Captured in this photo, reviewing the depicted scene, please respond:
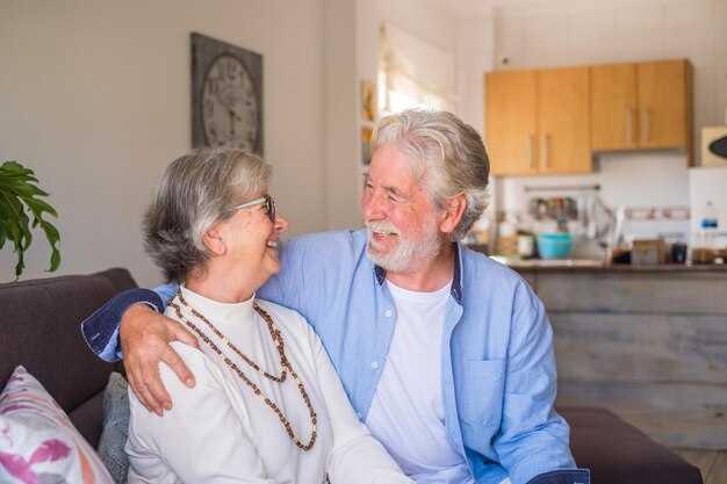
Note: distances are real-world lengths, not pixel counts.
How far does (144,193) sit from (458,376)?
84.5 inches

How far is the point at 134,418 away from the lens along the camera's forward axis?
5.35 feet

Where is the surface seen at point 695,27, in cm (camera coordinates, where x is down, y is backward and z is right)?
(-181, -713, 280)

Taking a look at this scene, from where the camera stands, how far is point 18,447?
127cm

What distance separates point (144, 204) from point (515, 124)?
13.7 ft

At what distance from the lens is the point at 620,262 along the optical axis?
5223mm

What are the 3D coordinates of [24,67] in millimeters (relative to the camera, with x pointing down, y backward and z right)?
(-634, -3074, -1231)

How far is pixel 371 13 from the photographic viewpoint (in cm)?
586

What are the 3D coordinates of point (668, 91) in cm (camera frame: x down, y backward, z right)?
(-120, -674, 243)

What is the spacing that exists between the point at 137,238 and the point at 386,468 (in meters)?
2.19

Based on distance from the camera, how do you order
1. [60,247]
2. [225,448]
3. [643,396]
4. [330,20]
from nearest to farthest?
[225,448] → [60,247] → [643,396] → [330,20]

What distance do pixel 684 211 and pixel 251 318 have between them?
6091mm

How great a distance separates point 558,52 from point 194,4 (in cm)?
417

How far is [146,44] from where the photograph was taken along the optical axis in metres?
3.84

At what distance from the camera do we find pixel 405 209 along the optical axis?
2.16 meters

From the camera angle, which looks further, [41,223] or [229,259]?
[41,223]

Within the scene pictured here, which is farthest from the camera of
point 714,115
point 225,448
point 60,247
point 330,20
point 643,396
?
point 714,115

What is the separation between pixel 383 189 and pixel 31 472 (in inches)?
45.1

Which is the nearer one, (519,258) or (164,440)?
(164,440)

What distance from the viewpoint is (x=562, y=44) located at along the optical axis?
295 inches

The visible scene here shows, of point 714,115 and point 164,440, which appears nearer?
point 164,440

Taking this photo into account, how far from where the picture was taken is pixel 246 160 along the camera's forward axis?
6.03 feet

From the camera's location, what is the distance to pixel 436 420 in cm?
211
